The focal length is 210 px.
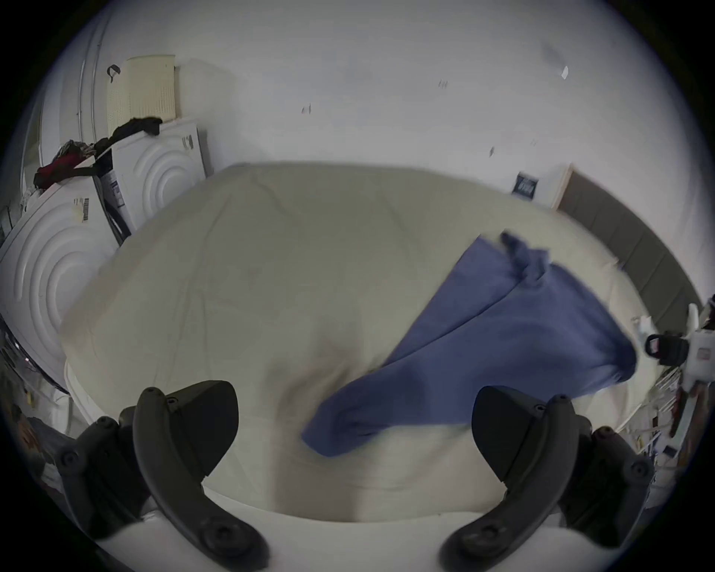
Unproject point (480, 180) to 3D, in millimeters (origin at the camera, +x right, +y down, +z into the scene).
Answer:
(692, -601, 964)

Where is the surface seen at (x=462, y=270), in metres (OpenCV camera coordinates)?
(0.189, -0.029, 0.353)

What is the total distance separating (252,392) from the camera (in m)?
0.193

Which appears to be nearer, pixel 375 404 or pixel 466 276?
pixel 375 404

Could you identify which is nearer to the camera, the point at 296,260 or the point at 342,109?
the point at 296,260

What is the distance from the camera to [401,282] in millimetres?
324

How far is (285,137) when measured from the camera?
2.863 ft

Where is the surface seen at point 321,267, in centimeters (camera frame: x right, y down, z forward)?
(-5.9, -3.1, 33.6)

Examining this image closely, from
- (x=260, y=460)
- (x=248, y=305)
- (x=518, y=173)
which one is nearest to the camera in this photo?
(x=260, y=460)

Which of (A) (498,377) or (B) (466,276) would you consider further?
(B) (466,276)

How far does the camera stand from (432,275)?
34.0 cm

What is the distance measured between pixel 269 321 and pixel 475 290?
12.74 inches

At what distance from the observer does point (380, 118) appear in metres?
0.803

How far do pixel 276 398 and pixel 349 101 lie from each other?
114.1 centimetres

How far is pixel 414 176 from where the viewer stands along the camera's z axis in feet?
2.586

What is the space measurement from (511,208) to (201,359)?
1018 mm

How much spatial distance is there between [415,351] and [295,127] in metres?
1.133

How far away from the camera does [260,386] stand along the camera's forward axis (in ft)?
0.654

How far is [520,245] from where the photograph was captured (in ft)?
1.264

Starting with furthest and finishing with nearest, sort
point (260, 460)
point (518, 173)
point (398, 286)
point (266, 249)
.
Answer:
point (518, 173), point (266, 249), point (398, 286), point (260, 460)

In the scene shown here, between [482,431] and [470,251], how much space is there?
404 millimetres

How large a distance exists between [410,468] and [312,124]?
122.6 cm

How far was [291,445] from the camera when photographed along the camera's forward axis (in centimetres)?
16.0
